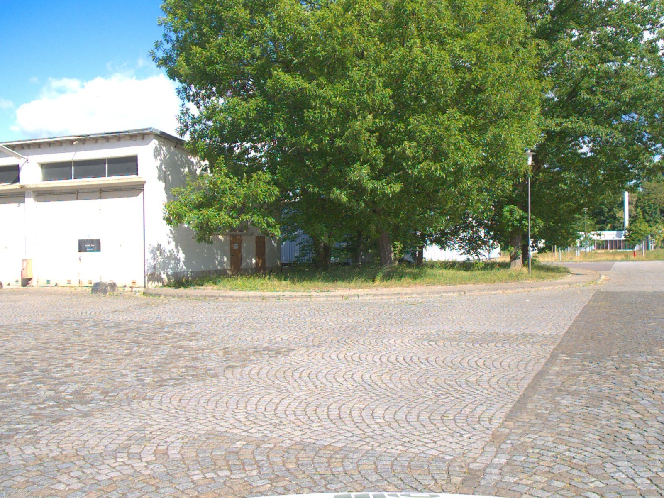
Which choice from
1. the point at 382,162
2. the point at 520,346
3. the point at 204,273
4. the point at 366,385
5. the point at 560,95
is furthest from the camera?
the point at 560,95

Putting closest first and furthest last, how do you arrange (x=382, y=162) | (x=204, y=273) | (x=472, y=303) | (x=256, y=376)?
(x=256, y=376)
(x=472, y=303)
(x=382, y=162)
(x=204, y=273)

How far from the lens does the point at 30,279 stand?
92.0ft

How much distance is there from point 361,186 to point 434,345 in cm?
1272

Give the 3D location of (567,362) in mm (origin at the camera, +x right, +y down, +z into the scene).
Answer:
(3049, 1392, 8584)

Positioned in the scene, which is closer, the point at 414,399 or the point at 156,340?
the point at 414,399

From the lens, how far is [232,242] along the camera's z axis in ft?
97.6

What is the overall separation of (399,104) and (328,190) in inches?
181

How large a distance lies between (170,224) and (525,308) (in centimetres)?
1244

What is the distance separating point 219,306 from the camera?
18.4 metres

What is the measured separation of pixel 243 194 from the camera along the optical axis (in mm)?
22199

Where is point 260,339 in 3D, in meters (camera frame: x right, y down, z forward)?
(-1.22, 1.47, 11.53)

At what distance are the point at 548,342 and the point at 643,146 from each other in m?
22.7

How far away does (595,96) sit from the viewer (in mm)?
30126

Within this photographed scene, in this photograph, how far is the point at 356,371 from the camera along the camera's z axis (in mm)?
8235

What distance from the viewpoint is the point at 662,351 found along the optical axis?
30.4 ft

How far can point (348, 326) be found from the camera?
13014 millimetres

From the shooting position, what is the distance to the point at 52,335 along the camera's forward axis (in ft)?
41.1

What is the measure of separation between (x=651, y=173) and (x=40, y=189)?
27.8 meters

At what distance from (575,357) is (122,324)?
30.8ft

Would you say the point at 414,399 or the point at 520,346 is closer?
the point at 414,399

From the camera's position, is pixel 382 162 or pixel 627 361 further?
pixel 382 162

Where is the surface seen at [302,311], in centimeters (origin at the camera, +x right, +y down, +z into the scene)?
(-71, 146, 1629)
